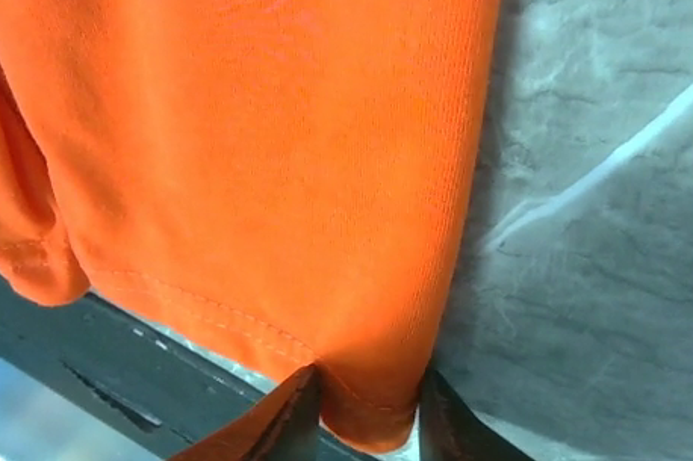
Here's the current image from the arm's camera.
sideways offset the orange cloth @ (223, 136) vs gripper 2.8 cm left
What is the forward (approach-axis) distance from the jaw tips to the orange cloth? 2.2 cm
